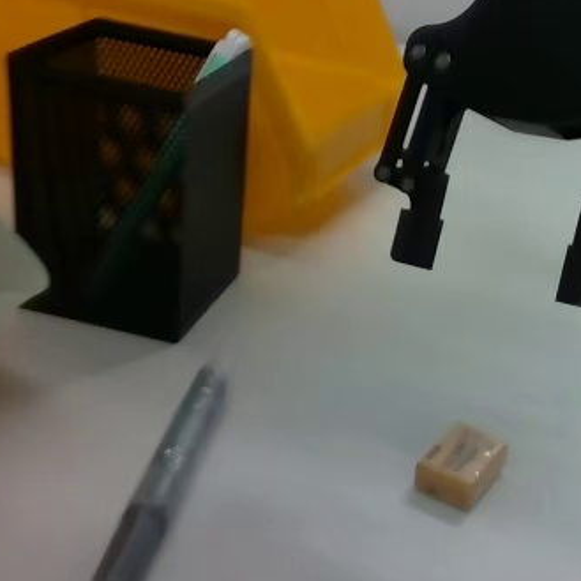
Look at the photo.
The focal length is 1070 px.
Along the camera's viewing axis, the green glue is 44.2 centimeters out.
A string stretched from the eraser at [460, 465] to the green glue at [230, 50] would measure 19.4 centimeters.
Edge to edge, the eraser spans 2.5 centimeters.
